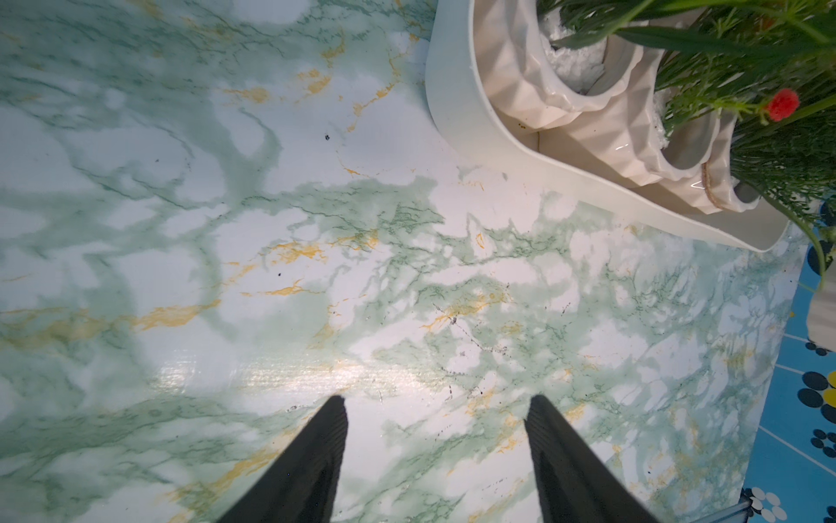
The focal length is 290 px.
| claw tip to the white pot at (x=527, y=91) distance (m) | 0.142 |
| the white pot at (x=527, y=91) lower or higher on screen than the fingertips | higher |
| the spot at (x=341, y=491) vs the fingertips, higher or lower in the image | lower |
